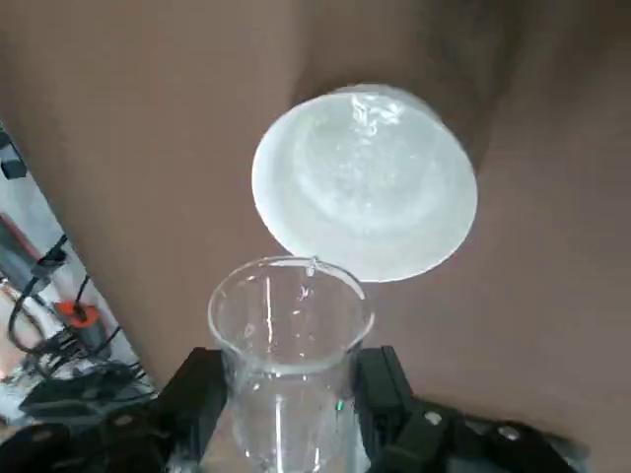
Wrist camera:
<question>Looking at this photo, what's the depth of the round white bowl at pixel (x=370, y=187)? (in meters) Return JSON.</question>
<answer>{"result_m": 0.234}</answer>
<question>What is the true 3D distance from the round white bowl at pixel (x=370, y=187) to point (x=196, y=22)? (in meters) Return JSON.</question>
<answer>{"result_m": 0.133}</answer>
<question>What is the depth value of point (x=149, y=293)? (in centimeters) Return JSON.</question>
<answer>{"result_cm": 39.6}</answer>
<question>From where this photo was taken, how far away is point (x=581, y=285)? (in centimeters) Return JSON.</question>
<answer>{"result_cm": 25.3}</answer>
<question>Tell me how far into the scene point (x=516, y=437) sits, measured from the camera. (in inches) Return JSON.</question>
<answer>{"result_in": 3.6}</answer>
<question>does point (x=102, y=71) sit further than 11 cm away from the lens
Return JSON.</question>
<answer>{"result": true}</answer>
